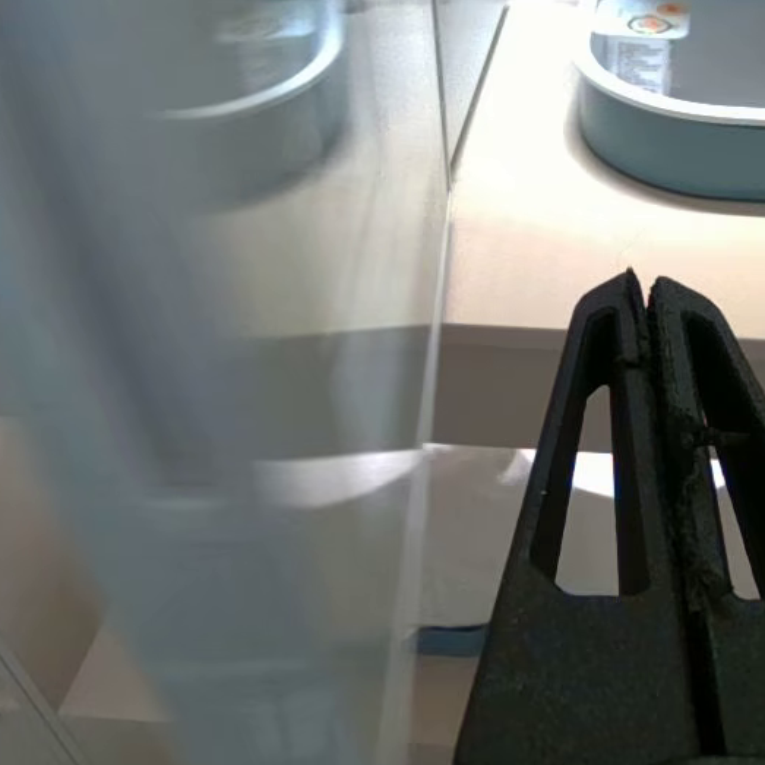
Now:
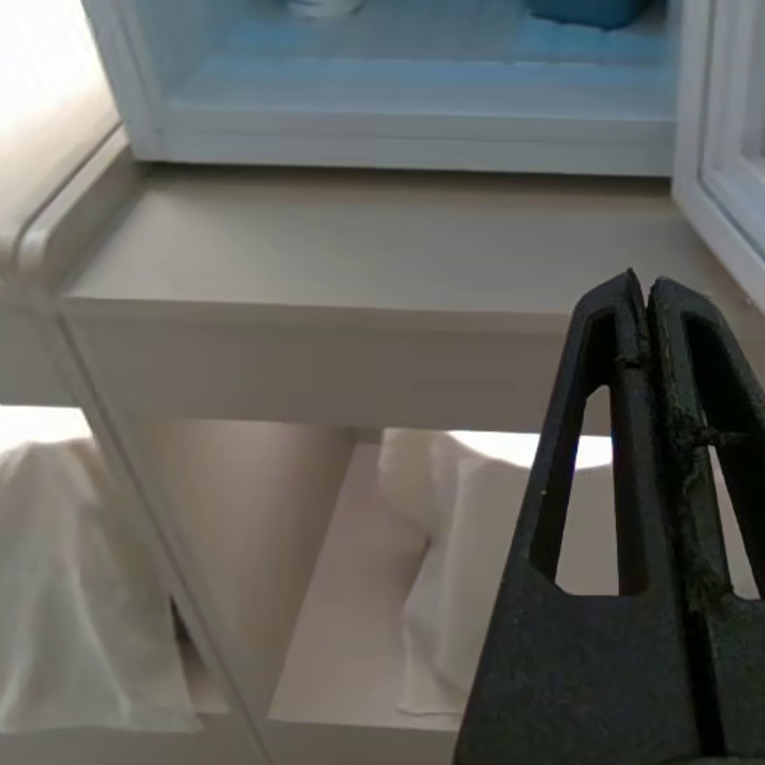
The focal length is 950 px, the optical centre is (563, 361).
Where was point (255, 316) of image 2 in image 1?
out of view
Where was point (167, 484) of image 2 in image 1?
out of view
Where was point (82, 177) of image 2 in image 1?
out of view
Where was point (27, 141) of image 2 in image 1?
out of view
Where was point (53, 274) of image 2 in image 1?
out of view
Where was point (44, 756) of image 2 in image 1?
out of view
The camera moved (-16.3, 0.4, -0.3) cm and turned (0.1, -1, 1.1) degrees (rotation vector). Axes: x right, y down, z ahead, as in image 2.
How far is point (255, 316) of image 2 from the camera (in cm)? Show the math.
Match in image 1: out of view, so can't triangulate
Depth by eye: about 51.5 cm
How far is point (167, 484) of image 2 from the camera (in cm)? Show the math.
Match in image 1: out of view, so can't triangulate
Depth by eye: about 66.8 cm
